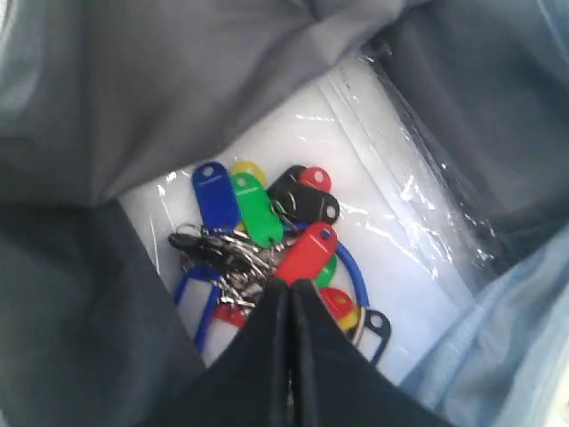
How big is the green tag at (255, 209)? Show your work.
Physical span ≈ 4.6 cm
Edges: (238, 174), (272, 244)
Span in the image = √((272 − 238)² + (244 − 174)²) = 78 px
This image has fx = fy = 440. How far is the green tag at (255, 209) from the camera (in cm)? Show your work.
Distance = focal length × physical span ÷ span in the image = 440 × 4.6 ÷ 78 = 25.9 cm
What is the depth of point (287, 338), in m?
0.091
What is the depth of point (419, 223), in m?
0.290
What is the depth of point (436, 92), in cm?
29.5
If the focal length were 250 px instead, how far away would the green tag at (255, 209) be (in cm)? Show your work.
Distance = focal length × physical span ÷ span in the image = 250 × 4.6 ÷ 78 = 14.7 cm
